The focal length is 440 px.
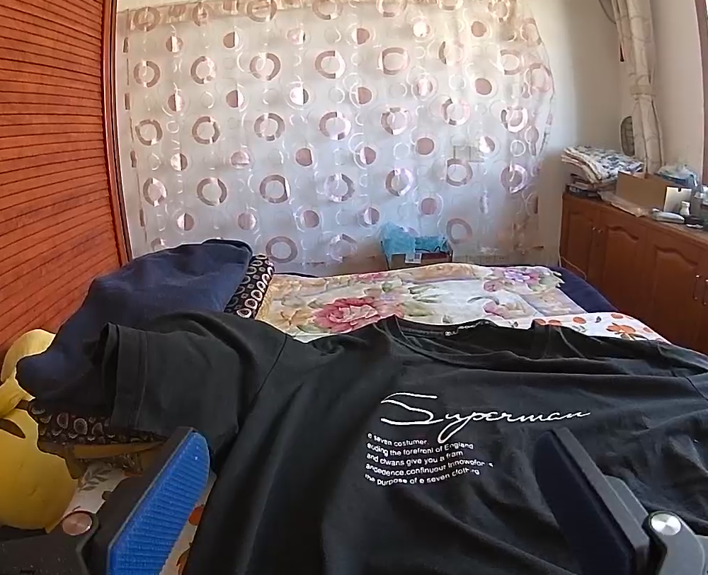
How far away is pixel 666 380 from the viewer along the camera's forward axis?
358 mm

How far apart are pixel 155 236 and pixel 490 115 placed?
1862 mm

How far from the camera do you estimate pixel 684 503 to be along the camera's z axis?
22.0 cm

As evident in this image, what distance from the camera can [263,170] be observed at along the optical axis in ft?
6.863

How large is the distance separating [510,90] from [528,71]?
16.7 cm

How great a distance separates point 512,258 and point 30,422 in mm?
2287

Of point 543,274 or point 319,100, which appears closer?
point 543,274

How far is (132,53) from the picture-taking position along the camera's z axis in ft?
5.956

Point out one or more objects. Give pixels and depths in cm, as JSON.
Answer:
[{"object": "bed", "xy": [416, 295], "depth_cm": 138.3}]

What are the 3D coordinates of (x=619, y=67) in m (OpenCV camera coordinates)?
(1.535, -1.330, 1.978)

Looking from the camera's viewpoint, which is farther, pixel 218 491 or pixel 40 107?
pixel 40 107

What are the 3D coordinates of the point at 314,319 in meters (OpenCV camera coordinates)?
(-0.114, 0.091, 1.262)

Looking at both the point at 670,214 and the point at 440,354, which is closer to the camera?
the point at 440,354

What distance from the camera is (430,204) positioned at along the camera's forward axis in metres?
2.208

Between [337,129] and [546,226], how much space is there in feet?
4.100

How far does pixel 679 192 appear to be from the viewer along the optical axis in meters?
1.506

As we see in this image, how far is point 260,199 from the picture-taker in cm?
213.7

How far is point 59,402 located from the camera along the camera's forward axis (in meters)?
0.297
